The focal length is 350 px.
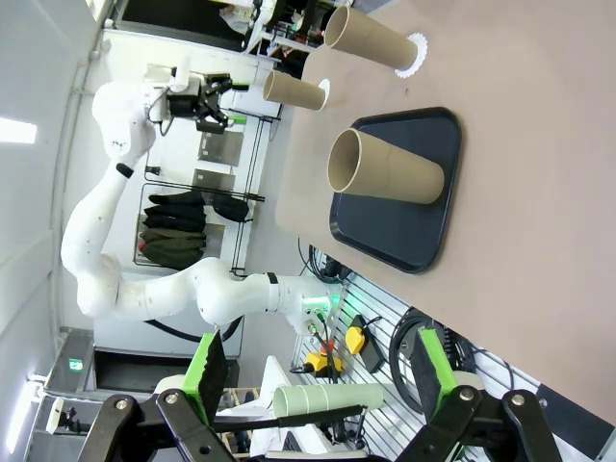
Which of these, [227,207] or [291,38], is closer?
[291,38]

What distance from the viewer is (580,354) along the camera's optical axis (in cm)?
26.8

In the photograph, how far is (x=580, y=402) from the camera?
252mm

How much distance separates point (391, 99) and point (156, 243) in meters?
3.691

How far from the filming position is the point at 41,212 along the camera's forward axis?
118.19 inches

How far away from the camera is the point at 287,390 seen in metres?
0.683

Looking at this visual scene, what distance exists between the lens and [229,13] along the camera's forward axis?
10.435 feet

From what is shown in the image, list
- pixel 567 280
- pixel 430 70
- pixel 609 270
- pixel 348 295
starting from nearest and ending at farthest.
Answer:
pixel 609 270
pixel 567 280
pixel 430 70
pixel 348 295

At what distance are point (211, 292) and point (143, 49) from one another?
4074mm

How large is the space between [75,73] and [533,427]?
447.6 cm

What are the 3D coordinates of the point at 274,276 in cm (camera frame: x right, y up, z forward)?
(-9.9, -10.6, 100.2)

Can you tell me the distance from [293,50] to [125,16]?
7.938 ft

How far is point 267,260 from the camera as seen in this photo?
12.240 ft

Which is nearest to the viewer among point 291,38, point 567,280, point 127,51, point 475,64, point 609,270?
point 609,270

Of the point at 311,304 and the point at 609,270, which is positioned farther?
the point at 311,304

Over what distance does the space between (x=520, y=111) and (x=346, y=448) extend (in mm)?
898

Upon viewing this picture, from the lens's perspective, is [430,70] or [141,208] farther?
[141,208]

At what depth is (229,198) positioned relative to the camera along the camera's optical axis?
406.9 centimetres

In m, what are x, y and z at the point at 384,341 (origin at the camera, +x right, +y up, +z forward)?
(0.180, -0.242, 0.796)

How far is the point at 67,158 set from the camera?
3.420m

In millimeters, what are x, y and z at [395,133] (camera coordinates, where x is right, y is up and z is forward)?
(158, 197, 607)

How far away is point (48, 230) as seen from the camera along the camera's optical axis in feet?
10.641

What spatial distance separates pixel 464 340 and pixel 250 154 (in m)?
4.024
